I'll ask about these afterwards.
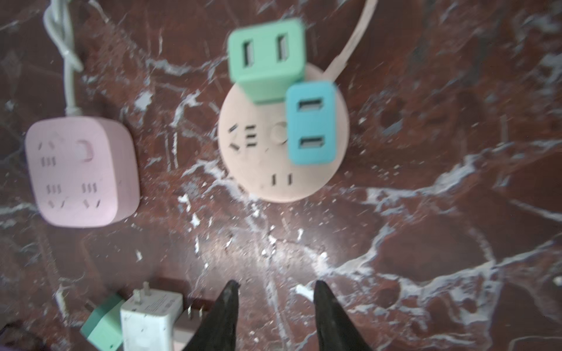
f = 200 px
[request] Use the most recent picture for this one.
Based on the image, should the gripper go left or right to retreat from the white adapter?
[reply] Right
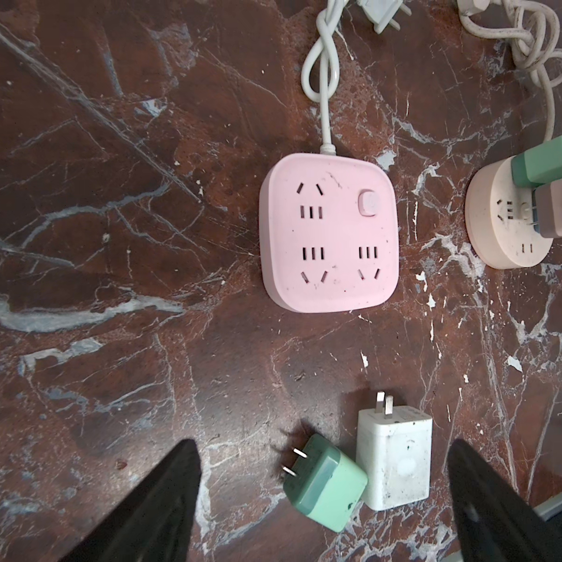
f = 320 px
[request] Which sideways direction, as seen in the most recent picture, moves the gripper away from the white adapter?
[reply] Left
